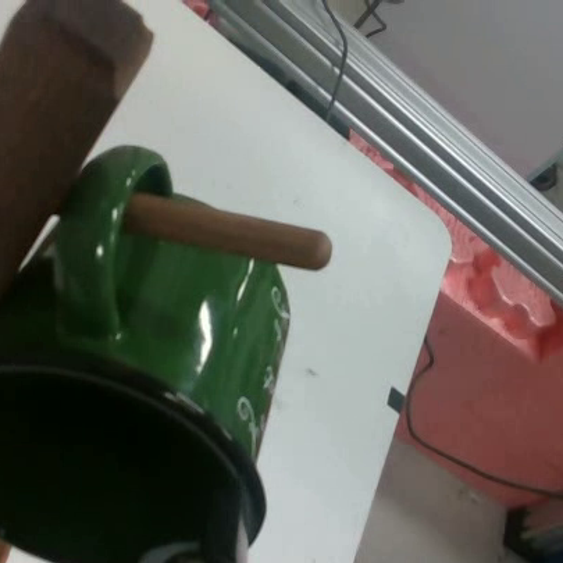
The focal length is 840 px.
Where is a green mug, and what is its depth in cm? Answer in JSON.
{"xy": [104, 406], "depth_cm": 25.6}
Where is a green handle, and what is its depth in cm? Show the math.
Pixel: (127, 170)
Edges: (69, 332), (135, 148)
Apparent size = √((135 − 69)² + (332 − 148)²) = 195 px
True size ≈ 4.7 cm
Depth = focal length × true size / apparent size = 840 × 4.7 / 195 = 20.2 cm
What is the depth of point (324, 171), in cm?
69.6
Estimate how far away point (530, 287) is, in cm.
114.5
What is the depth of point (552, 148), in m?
1.109
